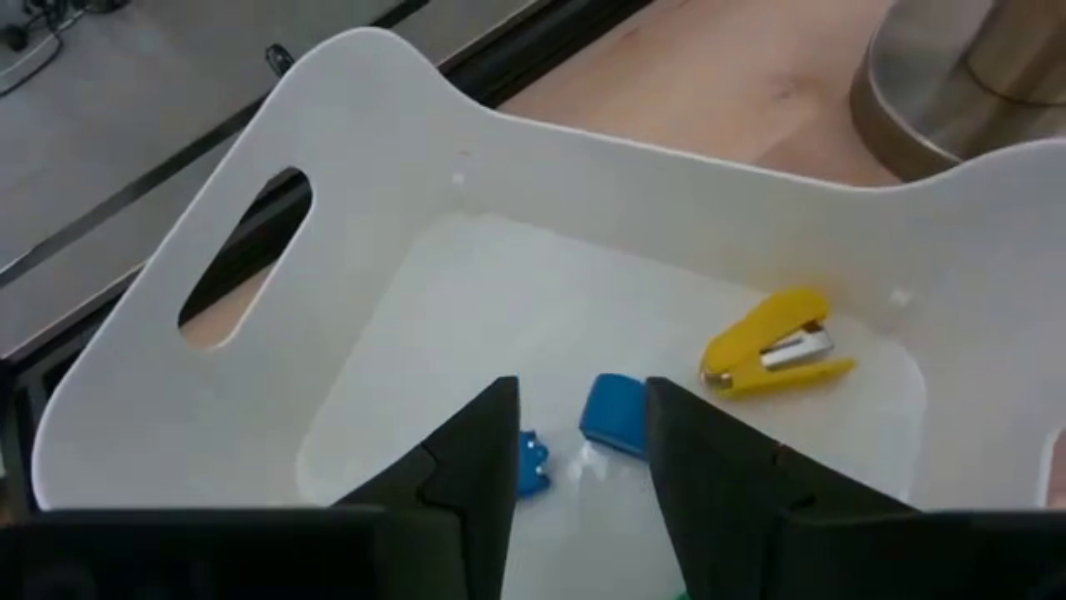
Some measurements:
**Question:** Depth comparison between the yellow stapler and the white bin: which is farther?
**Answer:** The white bin.

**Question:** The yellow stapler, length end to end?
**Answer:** 1.5 inches.

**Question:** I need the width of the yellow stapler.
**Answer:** 0.9 inches.

